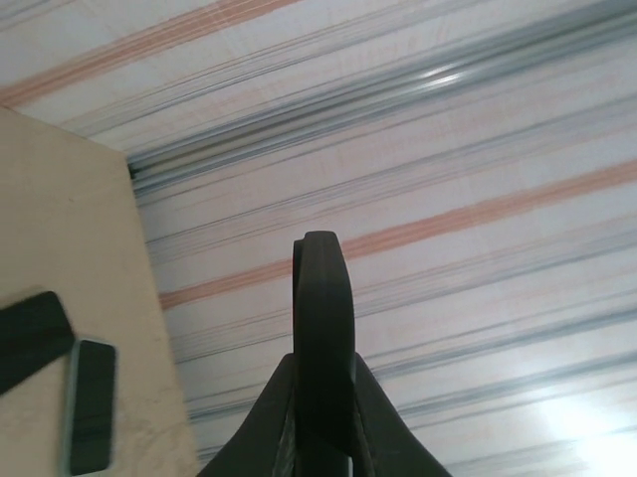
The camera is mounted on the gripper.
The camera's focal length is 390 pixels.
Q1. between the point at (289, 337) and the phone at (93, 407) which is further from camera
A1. The point at (289, 337).

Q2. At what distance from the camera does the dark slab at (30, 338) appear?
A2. ~40.2 cm.

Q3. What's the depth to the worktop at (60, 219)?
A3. ~50.2 cm.

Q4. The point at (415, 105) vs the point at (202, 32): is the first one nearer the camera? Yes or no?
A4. No.

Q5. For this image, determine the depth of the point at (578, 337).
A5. ~64.6 cm.

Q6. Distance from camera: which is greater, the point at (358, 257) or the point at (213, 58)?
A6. The point at (358, 257).

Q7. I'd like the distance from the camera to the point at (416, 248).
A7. ~68.7 cm.

